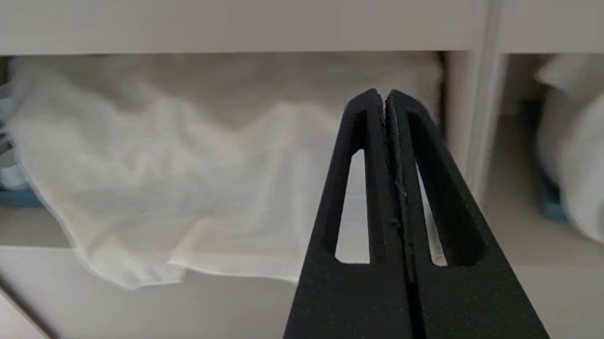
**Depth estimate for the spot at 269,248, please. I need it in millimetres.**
833

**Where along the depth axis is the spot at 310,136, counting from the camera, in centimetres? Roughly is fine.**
76

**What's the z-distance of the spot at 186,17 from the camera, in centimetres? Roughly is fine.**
52

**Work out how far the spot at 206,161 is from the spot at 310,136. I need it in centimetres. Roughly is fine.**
17

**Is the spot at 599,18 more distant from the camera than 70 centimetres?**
no

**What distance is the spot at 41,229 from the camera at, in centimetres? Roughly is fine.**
94

